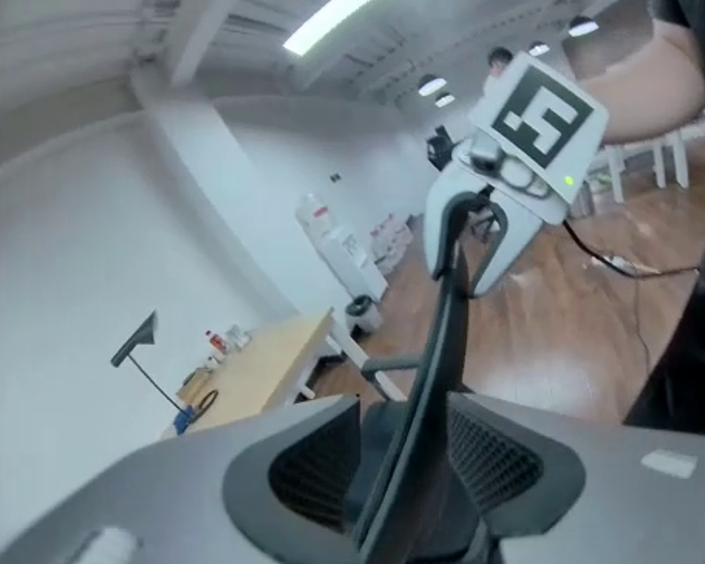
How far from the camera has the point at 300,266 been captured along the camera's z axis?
6.455 feet

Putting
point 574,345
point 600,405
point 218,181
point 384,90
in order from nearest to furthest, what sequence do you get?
point 600,405, point 574,345, point 218,181, point 384,90

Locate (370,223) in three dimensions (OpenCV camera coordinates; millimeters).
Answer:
(251, -882, 3396)

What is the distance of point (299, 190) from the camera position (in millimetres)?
2499

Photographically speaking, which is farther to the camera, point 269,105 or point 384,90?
point 384,90

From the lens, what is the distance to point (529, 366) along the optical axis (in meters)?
0.897

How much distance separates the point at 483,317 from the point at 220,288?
1888 mm

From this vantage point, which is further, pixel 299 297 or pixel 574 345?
pixel 299 297

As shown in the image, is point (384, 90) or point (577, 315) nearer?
point (577, 315)

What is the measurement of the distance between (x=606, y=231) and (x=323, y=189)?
292.6 cm

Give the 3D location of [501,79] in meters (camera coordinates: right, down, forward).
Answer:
(0.084, -0.126, 0.093)

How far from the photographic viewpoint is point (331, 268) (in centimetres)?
249.2

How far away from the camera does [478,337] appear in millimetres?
1269

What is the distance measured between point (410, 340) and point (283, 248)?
124.8 centimetres

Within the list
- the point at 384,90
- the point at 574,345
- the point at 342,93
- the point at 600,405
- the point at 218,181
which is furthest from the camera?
the point at 384,90

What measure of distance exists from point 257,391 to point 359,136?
430.0cm

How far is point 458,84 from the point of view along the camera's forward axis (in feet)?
12.868

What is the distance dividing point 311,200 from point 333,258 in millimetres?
637

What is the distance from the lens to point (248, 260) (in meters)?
1.710

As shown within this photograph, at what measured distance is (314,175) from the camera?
8.970 feet

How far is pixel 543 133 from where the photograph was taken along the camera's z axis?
0.091 meters

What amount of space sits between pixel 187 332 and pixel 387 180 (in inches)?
157.76

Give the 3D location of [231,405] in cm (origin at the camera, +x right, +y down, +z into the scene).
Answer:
(-50.4, 49.0, 85.1)
